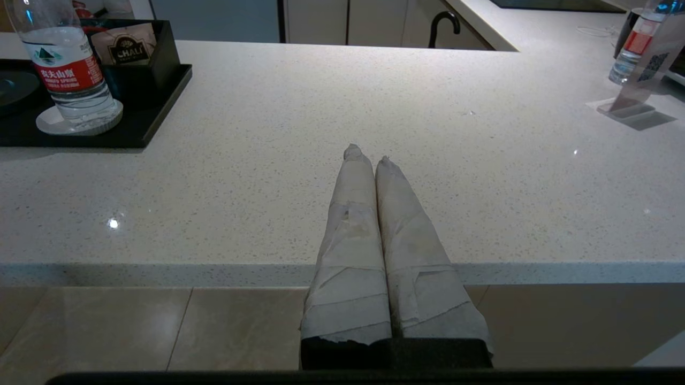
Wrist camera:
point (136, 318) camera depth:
118 cm
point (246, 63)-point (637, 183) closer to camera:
point (637, 183)
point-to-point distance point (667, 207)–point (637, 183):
5 cm
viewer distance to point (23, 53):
63 cm
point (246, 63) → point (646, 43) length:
75 cm
